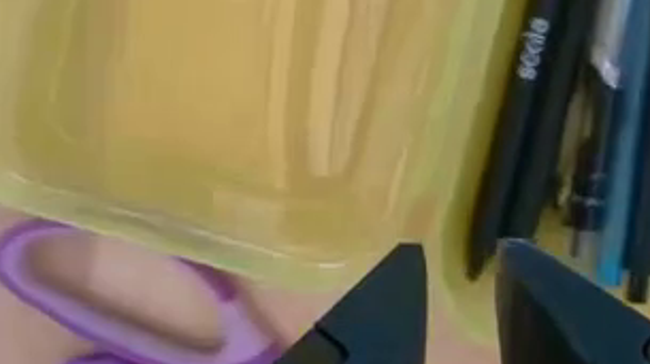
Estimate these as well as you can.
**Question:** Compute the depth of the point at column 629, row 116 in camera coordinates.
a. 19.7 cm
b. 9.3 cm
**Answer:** a

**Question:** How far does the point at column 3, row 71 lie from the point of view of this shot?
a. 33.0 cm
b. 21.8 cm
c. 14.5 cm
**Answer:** b

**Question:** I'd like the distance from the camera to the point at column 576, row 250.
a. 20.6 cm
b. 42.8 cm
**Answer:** a

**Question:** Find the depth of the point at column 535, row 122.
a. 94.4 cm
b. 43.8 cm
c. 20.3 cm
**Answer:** c

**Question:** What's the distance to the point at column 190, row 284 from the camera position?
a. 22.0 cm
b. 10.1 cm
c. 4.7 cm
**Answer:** a

